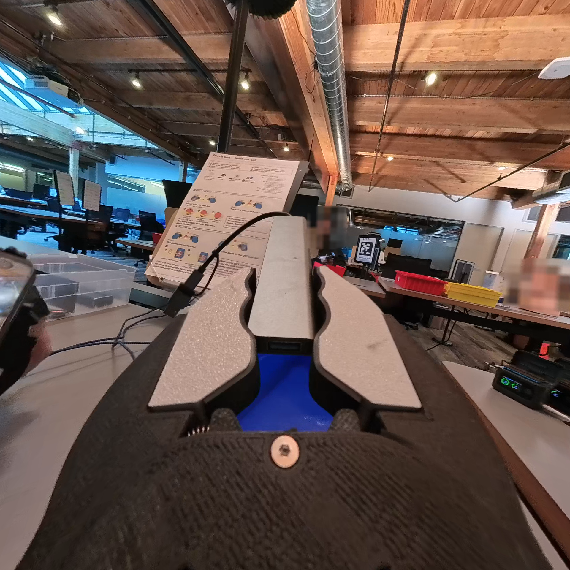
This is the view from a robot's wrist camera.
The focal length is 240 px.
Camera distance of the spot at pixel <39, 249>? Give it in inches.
36.5 inches, roughly.
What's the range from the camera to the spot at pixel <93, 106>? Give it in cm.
The depth is 487.8 centimeters.
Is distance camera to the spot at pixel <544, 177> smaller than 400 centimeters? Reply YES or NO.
NO
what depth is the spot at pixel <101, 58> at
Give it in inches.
About 146.2 inches from the camera.
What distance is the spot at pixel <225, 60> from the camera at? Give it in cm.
324.0 centimeters from the camera.
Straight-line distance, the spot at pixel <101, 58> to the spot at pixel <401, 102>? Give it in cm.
About 471.2 centimeters.
